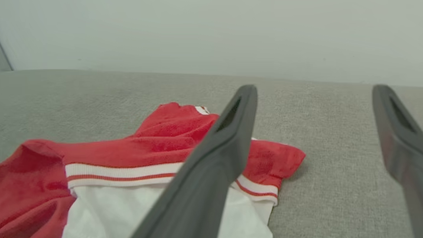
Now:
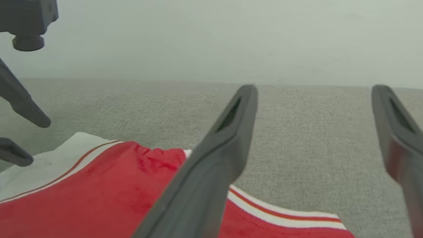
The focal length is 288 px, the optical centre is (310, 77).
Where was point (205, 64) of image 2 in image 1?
[296, 67]
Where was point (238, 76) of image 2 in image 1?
[324, 79]
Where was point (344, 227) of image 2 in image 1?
out of view
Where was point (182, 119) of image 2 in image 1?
[296, 108]
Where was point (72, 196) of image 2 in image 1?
hidden
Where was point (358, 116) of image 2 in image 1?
out of view
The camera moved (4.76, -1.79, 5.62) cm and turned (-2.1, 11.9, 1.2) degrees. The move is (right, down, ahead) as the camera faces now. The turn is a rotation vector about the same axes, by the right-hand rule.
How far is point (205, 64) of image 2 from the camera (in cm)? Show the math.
In image 1: (296, 67)
Lens distortion: small
Without the rotation = (296, 67) rotated by (2.1, -11.9, -1.2) degrees = (234, 57)
Parallax in x = 234 - 205 = 29 px
Pixels from centre = 234 - 310 = -76 px
Depth = (focal length · move right - pixels from centre · move ahead) / parallax = (288 · 4.76 - (-76) · 5.62) / 29 = (1370.88 - (-427.12)) / 29 = 1798 / 29 = 62.0 cm
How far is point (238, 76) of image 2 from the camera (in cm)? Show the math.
In image 1: (324, 79)
Lens distortion: small
Without the rotation = (324, 79) rotated by (2.1, -11.9, -1.2) degrees = (264, 69)
Parallax in x = 264 - 238 = 26 px
Pixels from centre = 264 - 310 = -46 px
Depth = (focal length · move right - pixels from centre · move ahead) / parallax = (288 · 4.76 - (-46) · 5.62) / 26 = (1370.88 - (-258.52)) / 26 = 1629.4 / 26 = 62.7 cm
